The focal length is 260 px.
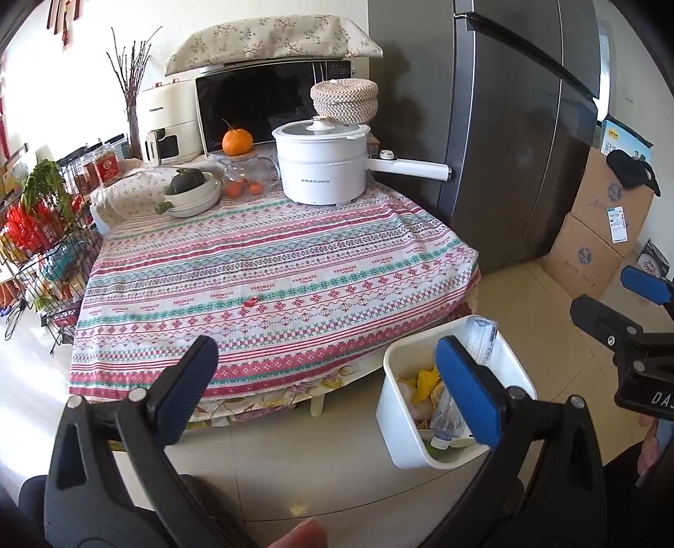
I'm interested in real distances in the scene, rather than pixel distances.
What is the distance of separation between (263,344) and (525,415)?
0.320 m

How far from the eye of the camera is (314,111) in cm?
65.8

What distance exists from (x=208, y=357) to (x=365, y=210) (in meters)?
0.540

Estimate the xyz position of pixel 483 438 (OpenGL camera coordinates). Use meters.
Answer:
(0.053, -0.058, -0.060)

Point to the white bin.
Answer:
(398,439)

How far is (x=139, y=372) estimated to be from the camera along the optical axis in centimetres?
27.7

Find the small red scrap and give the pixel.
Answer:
[252, 300]

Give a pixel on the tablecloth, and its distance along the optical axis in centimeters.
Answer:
(270, 270), 44.9 centimeters

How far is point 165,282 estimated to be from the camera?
0.422 m

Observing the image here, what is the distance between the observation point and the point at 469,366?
0.082 meters

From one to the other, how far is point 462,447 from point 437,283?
1.032ft

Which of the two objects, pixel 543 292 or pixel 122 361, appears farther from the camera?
pixel 543 292

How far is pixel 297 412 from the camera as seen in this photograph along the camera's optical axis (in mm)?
535

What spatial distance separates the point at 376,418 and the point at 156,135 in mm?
979

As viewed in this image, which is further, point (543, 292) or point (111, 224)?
point (543, 292)

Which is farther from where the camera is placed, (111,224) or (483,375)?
(111,224)

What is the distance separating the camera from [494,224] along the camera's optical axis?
666mm

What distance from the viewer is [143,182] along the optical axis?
2.154 ft

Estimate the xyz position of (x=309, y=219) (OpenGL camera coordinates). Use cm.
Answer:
(-3.7, 10.3, -57.0)

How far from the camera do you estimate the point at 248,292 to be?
0.406m
